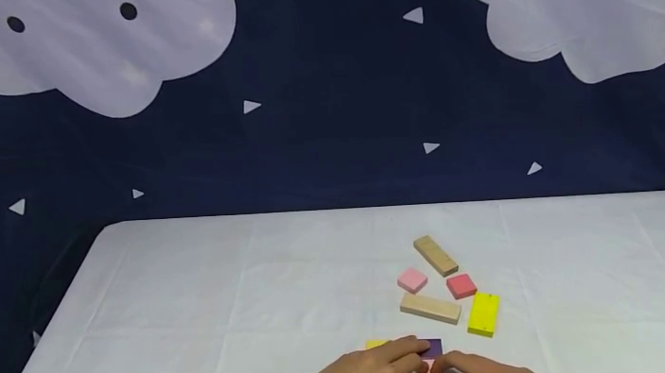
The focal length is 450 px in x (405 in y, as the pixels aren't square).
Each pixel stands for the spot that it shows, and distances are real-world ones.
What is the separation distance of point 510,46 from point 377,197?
0.319 meters

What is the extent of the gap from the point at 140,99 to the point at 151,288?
0.291 metres

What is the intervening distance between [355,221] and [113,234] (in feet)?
1.337

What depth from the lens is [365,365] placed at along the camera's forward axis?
427 mm

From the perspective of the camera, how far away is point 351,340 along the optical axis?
543mm

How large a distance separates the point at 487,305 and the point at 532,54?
33.8 centimetres

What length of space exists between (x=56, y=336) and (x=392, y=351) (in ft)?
1.526

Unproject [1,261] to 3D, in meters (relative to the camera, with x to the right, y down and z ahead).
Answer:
(-0.471, 0.121, 0.639)

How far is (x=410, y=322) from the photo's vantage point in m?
0.549

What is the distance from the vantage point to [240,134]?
2.129ft

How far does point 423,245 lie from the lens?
0.645 m

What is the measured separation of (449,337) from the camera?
520mm

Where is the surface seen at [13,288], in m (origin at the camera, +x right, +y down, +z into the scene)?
(-0.460, 0.165, 0.639)

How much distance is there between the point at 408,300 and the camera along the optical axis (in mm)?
576

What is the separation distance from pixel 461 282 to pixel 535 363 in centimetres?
14.5

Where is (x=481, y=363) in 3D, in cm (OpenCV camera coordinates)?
(15.1, 19.9, 42.4)

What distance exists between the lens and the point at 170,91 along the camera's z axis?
60.0cm

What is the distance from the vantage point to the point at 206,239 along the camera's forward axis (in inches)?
28.87
